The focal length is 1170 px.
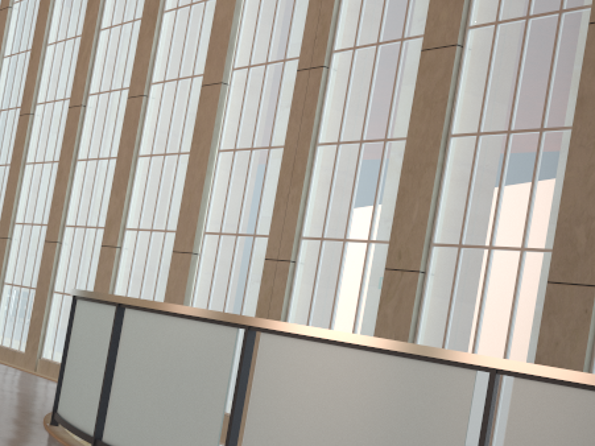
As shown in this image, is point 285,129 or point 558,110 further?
point 285,129

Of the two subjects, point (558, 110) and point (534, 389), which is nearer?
point (534, 389)

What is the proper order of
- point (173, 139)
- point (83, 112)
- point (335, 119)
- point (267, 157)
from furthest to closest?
point (83, 112)
point (173, 139)
point (267, 157)
point (335, 119)

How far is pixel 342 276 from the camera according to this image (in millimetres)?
19638

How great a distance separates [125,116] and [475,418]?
43.1 ft

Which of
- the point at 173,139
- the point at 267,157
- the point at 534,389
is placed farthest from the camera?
the point at 173,139

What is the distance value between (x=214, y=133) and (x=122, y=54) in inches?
220

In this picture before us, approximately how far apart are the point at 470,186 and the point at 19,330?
16073mm

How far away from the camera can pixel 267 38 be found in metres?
22.9

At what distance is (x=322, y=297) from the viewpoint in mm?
19956

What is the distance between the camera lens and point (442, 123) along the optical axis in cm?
1820

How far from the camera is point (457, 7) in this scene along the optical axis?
18.4m

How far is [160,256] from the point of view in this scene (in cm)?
2466

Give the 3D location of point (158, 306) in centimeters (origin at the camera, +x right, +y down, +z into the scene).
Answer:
(-138, 84, 1158)

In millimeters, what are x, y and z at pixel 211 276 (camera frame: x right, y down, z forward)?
(-1681, 1048, 22883)

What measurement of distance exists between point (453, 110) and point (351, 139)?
2.42 metres

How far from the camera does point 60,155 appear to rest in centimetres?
2953

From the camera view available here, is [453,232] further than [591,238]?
Yes

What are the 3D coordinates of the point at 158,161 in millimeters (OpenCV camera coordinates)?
(-3033, -1349, 25504)

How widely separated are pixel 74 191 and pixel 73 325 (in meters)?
14.8

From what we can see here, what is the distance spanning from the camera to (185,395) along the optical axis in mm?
11031

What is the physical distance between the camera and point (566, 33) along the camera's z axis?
55.0 feet

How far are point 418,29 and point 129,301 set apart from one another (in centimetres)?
896
